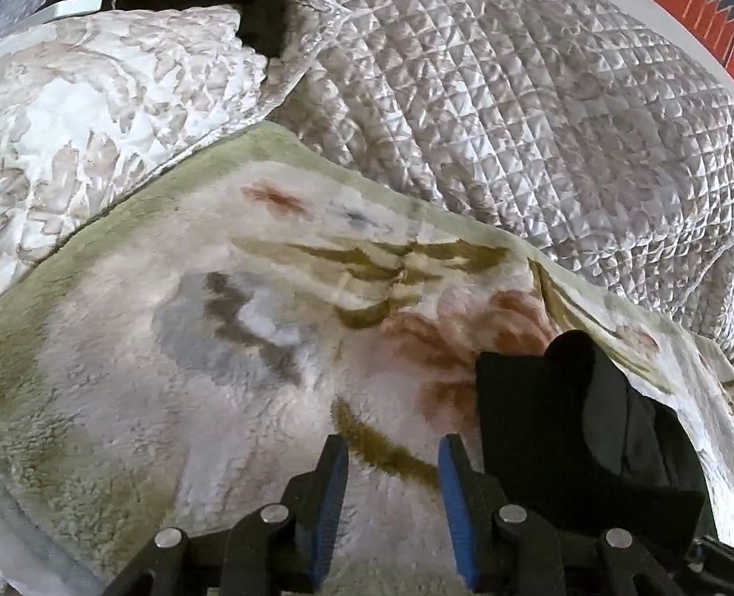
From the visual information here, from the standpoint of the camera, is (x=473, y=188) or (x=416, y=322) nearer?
(x=416, y=322)

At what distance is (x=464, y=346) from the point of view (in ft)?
0.82

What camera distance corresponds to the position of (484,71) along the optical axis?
1.359 ft

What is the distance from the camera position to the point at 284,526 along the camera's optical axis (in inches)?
2.64

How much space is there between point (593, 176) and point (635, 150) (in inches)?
3.44

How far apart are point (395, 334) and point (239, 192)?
0.18 meters

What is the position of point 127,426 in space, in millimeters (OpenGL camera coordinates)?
(-101, -49, -119)

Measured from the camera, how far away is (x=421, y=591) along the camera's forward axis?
0.11 metres

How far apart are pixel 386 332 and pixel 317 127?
345 mm

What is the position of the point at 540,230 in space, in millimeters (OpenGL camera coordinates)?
(251, 107, -481)

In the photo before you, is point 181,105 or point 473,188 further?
point 473,188

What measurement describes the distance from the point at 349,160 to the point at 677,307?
0.65 meters

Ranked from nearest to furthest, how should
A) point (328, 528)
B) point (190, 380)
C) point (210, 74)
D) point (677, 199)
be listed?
point (328, 528)
point (190, 380)
point (210, 74)
point (677, 199)

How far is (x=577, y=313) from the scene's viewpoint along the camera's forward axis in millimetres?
364

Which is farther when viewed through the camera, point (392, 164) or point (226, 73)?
point (392, 164)

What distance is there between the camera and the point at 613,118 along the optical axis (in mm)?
391

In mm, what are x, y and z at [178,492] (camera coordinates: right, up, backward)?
(-73, -70, -108)

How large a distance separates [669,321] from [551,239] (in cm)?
26.5

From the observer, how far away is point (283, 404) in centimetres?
15.7

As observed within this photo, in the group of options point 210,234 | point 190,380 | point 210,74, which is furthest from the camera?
point 210,74

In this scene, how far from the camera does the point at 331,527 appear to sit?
76 mm

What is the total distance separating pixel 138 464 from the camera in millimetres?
109

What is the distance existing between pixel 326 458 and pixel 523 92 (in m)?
0.52
